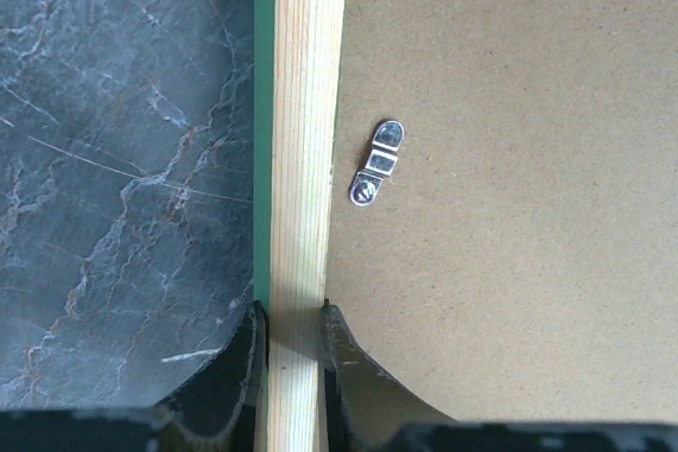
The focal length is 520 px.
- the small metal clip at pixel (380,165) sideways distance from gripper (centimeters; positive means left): -2.2
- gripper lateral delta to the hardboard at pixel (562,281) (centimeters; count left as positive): -9.0
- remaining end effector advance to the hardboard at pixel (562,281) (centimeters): 2.1
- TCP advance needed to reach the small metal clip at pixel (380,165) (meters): 0.020
